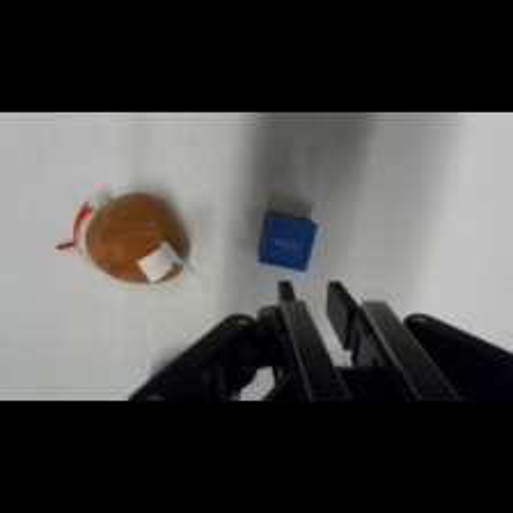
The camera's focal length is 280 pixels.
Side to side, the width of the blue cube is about 5.2 cm.
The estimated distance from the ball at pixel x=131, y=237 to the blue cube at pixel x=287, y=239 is 15.9 cm.
